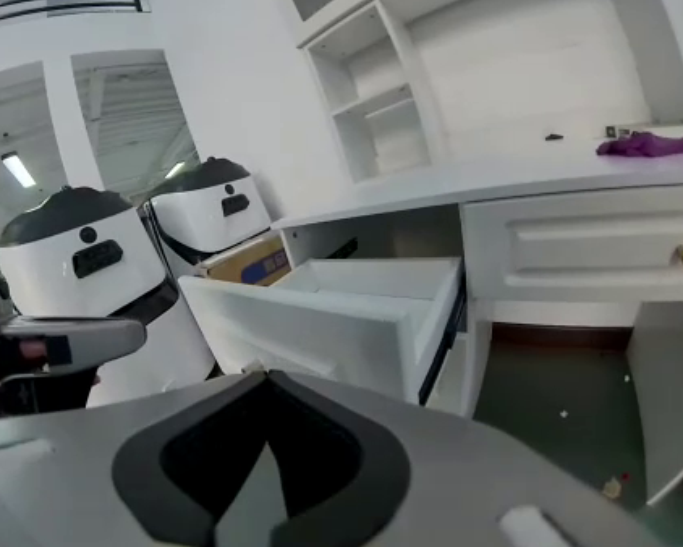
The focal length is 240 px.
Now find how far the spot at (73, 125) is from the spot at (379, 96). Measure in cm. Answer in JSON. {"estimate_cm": 178.8}
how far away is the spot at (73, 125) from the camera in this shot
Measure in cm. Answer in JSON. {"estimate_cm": 76.1}
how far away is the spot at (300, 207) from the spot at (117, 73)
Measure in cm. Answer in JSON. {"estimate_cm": 232.2}
